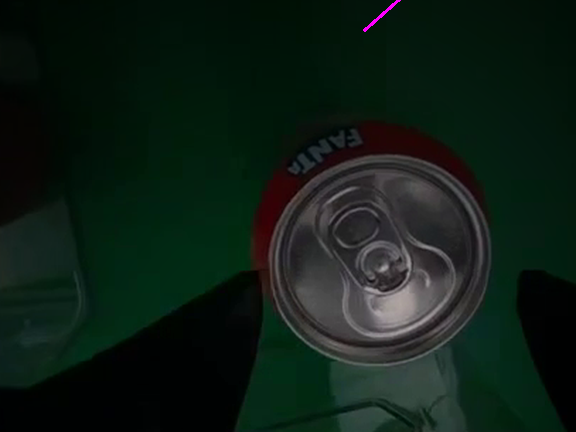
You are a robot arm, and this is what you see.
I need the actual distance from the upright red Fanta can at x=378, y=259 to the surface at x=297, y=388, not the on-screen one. Roughly 17.4 cm
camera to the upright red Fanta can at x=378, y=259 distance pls Roughly 11.1 cm
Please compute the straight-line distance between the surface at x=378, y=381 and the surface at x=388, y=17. Roughly 19.3 cm
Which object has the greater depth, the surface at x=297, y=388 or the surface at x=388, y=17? The surface at x=297, y=388
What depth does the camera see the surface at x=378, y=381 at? Roughly 25.7 cm
